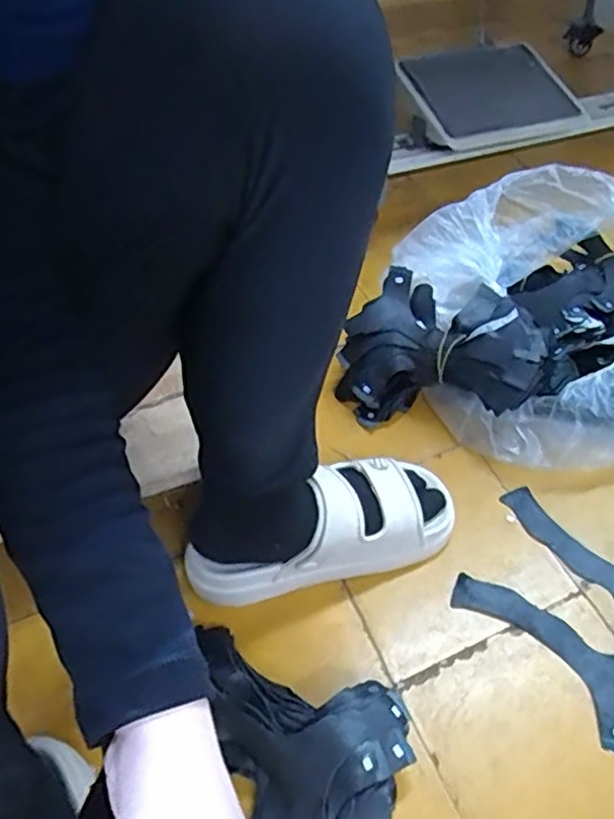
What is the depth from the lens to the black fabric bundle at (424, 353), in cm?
75.7
